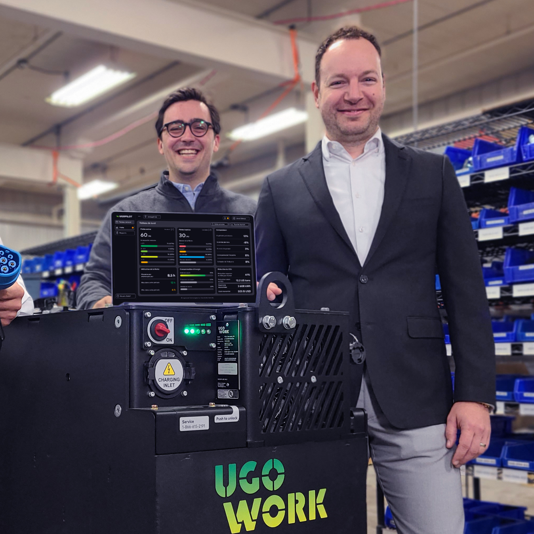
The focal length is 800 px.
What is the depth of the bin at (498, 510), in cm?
274.3
